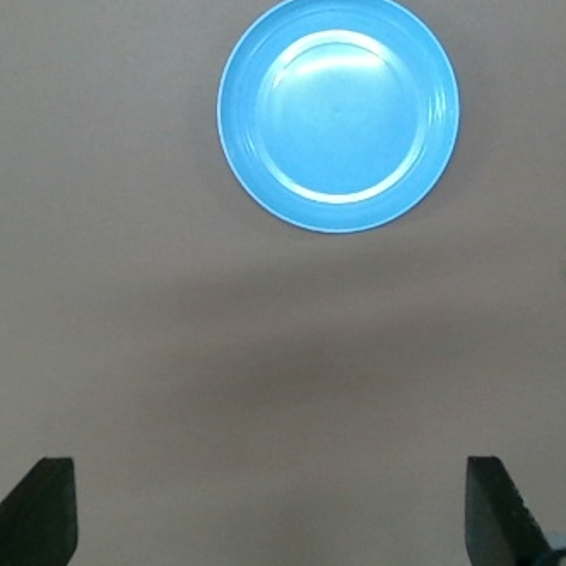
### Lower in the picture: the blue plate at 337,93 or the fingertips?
The fingertips

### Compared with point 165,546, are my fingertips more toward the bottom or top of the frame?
Top

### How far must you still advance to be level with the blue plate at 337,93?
15.9 in

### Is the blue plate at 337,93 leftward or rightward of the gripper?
Right

